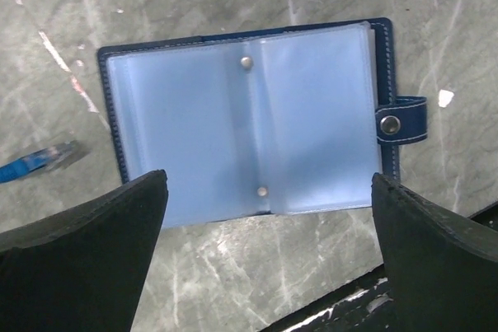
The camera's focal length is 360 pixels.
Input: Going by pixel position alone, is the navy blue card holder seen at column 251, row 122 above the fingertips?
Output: yes
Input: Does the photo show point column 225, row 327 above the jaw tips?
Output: no
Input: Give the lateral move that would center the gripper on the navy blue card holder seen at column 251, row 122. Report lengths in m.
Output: left 0.011
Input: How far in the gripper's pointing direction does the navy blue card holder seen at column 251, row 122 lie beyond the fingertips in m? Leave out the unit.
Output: 0.046
